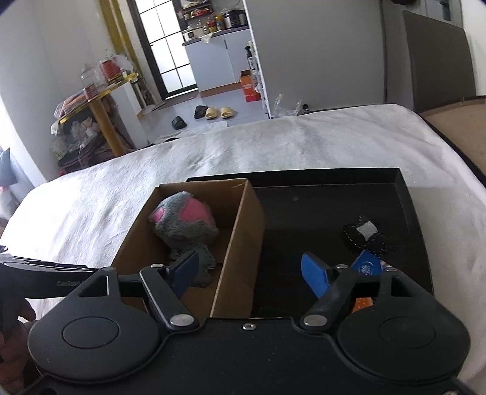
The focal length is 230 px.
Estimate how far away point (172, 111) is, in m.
2.289
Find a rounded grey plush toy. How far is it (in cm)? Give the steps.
Position in the image: (183, 221)
Edge pixels: (167, 197), (212, 268)
Span in the image = √((212 - 167)² + (268 - 197)²) = 84 px
Physical span ≈ 10.8 cm
Depth = focal length · physical span / span in the image = 230 · 10.8 / 84 = 29.6 cm
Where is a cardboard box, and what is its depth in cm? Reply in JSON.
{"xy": [245, 236], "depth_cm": 24.0}
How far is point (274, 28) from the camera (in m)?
1.057
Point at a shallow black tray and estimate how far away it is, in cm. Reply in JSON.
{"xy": [307, 206], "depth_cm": 34.4}
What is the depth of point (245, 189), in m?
0.262
